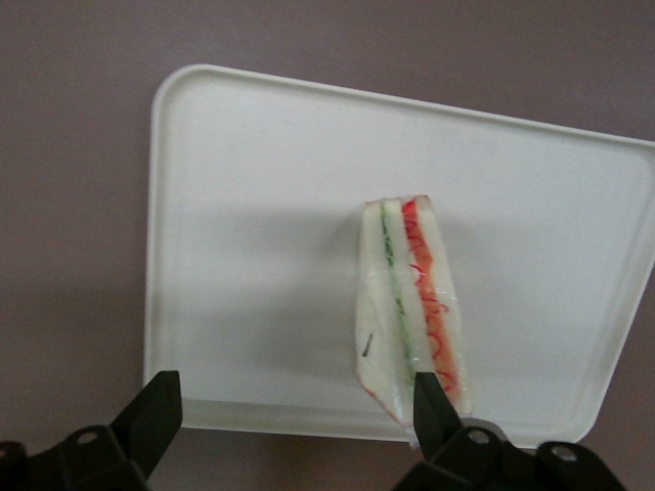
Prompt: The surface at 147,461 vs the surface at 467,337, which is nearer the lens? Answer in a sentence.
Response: In the comparison between the surface at 147,461 and the surface at 467,337, the closer to the camera is the surface at 147,461.

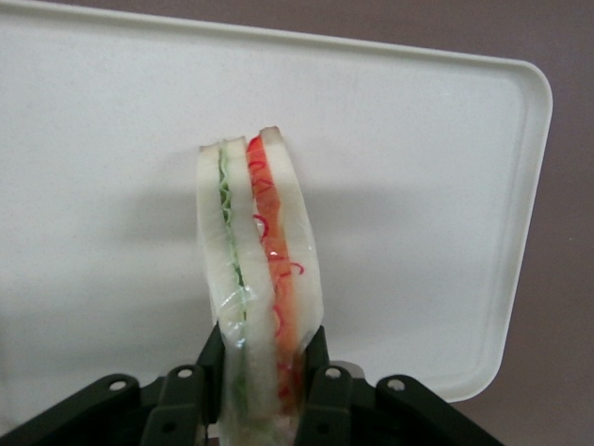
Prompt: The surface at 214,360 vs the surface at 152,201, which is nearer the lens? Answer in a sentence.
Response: In the comparison between the surface at 214,360 and the surface at 152,201, the closer to the camera is the surface at 214,360.

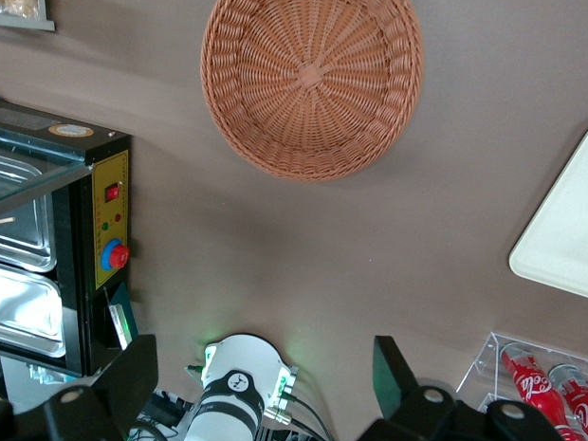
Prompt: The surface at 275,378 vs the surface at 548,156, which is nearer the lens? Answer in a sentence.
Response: In the comparison between the surface at 275,378 and the surface at 548,156, the closer to the camera is the surface at 548,156.

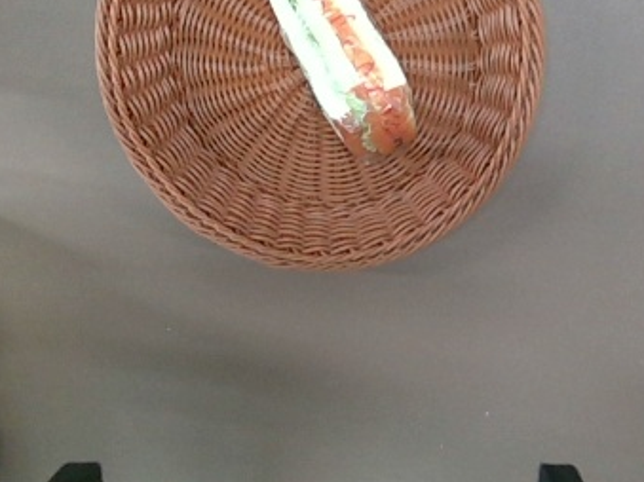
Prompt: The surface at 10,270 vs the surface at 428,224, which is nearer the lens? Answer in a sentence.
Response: In the comparison between the surface at 10,270 and the surface at 428,224, the closer to the camera is the surface at 428,224.

